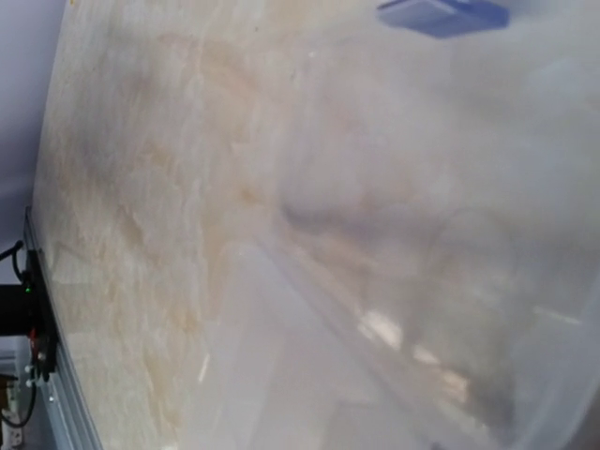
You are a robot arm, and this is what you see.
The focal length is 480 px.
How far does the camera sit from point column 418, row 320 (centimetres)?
11.7 centimetres
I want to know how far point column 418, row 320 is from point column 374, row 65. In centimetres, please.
7.2 centimetres
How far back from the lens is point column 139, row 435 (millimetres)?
269 millimetres
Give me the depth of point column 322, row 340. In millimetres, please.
144 millimetres
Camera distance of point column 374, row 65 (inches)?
5.2 inches
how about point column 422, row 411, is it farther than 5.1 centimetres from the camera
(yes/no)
yes
